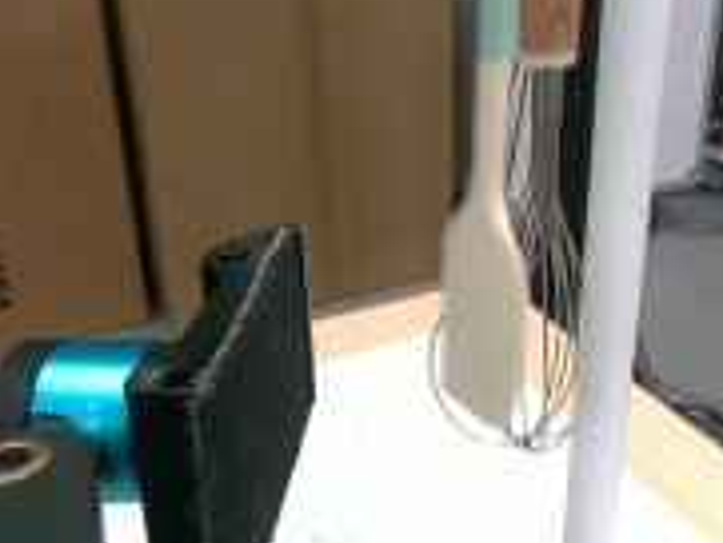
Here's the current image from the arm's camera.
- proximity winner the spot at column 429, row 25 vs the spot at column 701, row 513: The spot at column 701, row 513.
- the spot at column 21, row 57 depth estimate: 1.83 meters.
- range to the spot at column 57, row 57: 1.86 meters.
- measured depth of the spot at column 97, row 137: 1.95 meters.
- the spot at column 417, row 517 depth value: 0.52 meters.
